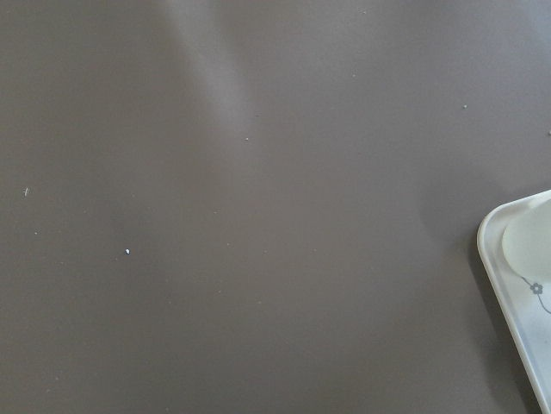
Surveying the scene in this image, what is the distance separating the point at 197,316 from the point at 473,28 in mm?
371

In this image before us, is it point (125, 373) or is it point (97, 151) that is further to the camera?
point (97, 151)

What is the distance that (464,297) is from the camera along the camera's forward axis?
333 mm

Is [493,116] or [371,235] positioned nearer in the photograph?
[371,235]

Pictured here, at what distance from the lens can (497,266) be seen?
0.336m

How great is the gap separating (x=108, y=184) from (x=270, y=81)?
0.169 metres

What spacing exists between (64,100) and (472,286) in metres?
0.387

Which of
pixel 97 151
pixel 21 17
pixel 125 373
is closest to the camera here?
pixel 125 373

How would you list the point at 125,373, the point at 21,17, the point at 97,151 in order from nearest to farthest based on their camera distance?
the point at 125,373
the point at 97,151
the point at 21,17

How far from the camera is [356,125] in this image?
361 millimetres

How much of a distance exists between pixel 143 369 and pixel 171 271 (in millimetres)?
77

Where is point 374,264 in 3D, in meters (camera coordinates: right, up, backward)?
(0.082, -0.046, -0.335)

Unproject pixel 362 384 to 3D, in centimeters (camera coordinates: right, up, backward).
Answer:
(6.8, -13.7, -31.5)

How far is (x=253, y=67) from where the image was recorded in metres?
0.368

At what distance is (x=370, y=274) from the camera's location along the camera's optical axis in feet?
1.093

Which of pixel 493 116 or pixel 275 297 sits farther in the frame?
pixel 493 116

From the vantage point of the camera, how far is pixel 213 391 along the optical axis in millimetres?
309

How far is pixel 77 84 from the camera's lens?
357 millimetres

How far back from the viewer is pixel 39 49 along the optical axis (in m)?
0.363

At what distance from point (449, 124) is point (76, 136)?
33.2cm

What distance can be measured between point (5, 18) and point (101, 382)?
336 mm

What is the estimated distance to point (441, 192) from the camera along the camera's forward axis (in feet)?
1.152

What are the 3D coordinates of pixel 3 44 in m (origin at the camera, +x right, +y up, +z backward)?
(-0.248, 0.150, -0.362)
